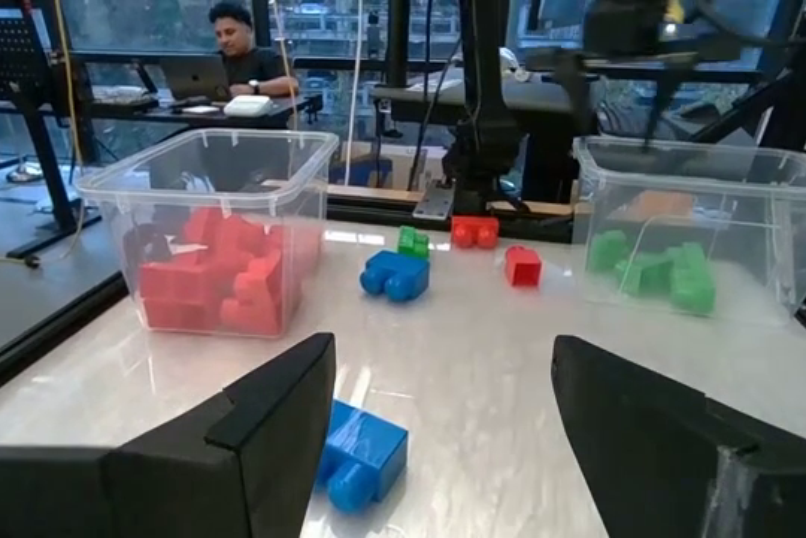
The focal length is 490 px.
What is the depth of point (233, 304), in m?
0.45
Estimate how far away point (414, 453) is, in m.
0.35
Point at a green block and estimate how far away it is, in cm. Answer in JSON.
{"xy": [609, 248], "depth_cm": 50.8}
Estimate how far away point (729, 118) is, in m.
0.58
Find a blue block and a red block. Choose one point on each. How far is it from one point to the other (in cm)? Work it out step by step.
Blue block: pixel (393, 275), depth ≈ 53.3 cm
Red block: pixel (523, 262), depth ≈ 55.9 cm
Offset across the image ≈ 15.1 cm
Depth offset = 55.9 - 53.3 = 2.6 cm
Straight-line distance = √(offset across the image² + depth offset²) = √(15.1² + 2.6²) = 15.3 cm
